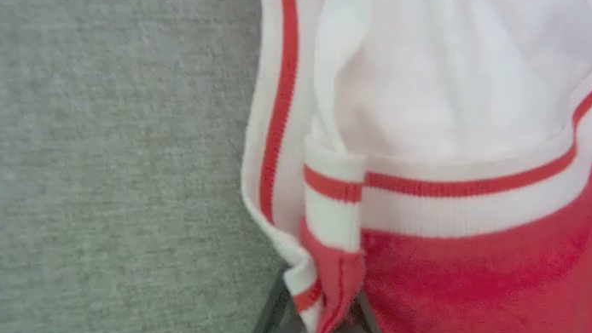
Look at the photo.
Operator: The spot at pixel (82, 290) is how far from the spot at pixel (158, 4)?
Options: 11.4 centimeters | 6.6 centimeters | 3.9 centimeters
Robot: 6.6 centimeters
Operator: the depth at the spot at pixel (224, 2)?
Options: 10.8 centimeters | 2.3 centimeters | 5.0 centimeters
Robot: 10.8 centimeters
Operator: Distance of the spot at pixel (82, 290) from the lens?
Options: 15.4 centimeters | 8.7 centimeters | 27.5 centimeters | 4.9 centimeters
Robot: 8.7 centimeters
